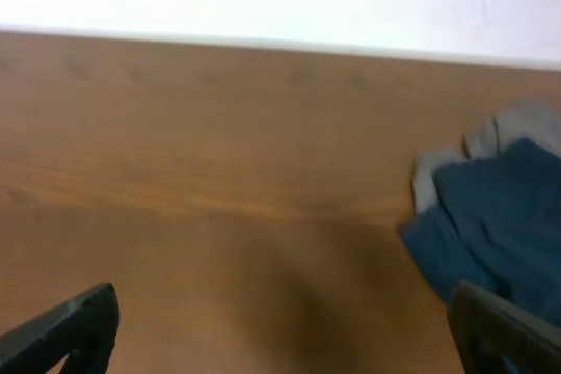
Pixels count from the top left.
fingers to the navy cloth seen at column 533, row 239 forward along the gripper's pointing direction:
0.190 metres
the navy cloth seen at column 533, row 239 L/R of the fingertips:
Right
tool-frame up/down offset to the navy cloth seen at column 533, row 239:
0.102 metres down
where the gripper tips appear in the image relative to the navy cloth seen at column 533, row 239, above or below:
Below
